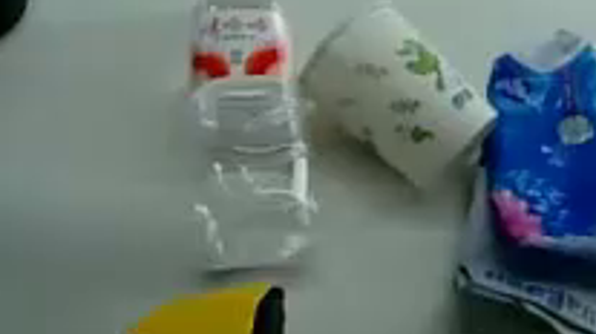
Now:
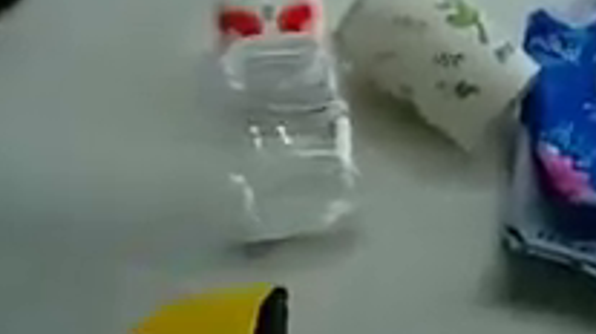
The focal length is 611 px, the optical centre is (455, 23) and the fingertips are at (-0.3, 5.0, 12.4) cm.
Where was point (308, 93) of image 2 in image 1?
[271, 133]
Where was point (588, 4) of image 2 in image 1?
[557, 49]
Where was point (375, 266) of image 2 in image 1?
[332, 298]
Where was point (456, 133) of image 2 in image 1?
[412, 175]
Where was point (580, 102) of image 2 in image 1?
[538, 146]
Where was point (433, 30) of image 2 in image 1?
[392, 77]
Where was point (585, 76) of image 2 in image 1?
[546, 121]
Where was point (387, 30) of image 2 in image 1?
[348, 76]
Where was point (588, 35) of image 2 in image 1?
[553, 81]
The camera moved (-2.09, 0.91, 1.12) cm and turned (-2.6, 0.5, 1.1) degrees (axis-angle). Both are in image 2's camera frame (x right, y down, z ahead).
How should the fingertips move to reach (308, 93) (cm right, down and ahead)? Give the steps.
Match in image 1: (271, 133)
Lens distortion: too large to triangulate
Depth by eye ≈ 25.2 cm
Right of the camera = (x - centre x) * depth / focal length = (308 - 455) * 25.2 / 611 = -6.1 cm
Down from the camera = (y - centre y) * depth / focal length = (93 - 23) * 25.2 / 611 = 2.9 cm
Offset = (right, down, depth) - fingertips = (-6.1, 2.9, 25.2) - (-0.3, 5.0, 12.4) = (-5.8, -2.1, 12.8) cm
Between the fingers? no
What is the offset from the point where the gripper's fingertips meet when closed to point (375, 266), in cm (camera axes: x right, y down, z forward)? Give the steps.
Match in image 1: (332, 298)
Lens distortion: too large to triangulate
Depth by eye ≈ 23.2 cm
Right of the camera ≈ -3.2 cm
Down from the camera ≈ 9.8 cm
Offset = (right, down, depth) - fingertips = (-3.2, 9.8, 23.2) - (-0.3, 5.0, 12.4) = (-2.9, 4.8, 10.8) cm
Between the fingers? no
